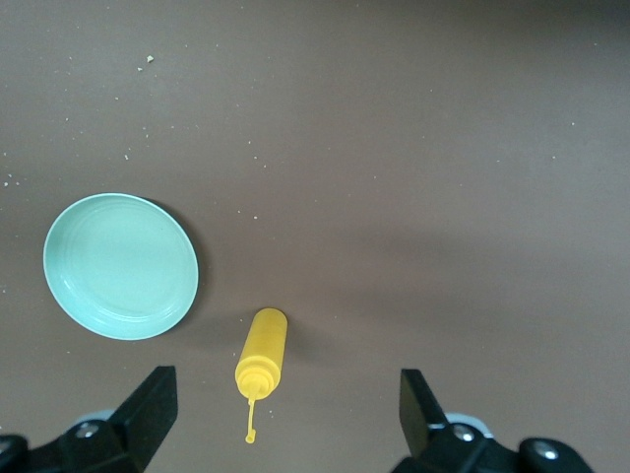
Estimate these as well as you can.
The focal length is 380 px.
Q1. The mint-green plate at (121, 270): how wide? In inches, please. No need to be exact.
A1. approximately 8 in

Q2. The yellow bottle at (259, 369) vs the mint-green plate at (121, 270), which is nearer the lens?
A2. the yellow bottle

